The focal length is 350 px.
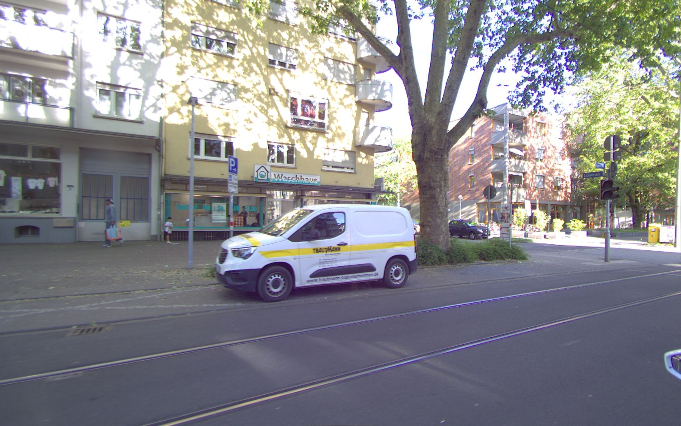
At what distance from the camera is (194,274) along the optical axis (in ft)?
28.9

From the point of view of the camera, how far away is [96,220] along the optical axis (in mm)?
16087

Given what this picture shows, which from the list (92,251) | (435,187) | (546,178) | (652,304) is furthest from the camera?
(546,178)

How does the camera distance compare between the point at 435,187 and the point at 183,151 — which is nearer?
the point at 435,187

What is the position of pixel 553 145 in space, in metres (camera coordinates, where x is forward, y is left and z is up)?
(42.50, -25.55, 8.21)

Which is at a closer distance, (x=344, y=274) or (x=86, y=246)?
(x=344, y=274)

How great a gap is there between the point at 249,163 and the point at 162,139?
4.35 m

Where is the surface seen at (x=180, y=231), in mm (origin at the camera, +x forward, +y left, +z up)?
(17568, 8174, -768)

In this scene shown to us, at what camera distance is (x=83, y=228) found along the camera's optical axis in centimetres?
1585

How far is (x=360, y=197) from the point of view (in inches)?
886

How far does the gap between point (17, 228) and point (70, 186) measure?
102 inches

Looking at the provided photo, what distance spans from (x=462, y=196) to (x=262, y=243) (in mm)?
40322

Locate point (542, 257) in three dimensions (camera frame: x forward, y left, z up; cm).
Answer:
(1335, -762, -154)

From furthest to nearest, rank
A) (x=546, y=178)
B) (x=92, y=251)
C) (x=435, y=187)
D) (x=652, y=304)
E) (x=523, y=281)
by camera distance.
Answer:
(x=546, y=178) > (x=92, y=251) > (x=435, y=187) > (x=523, y=281) > (x=652, y=304)

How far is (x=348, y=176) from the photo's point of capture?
2233 centimetres

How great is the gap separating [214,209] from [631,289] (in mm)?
17041

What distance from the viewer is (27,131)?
14427 millimetres

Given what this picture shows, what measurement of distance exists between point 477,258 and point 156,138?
15.4m

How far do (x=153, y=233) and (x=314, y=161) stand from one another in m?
9.49

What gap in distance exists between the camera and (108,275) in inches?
330

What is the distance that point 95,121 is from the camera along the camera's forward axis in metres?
16.0

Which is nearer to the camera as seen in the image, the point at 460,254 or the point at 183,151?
the point at 460,254

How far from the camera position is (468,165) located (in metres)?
42.4
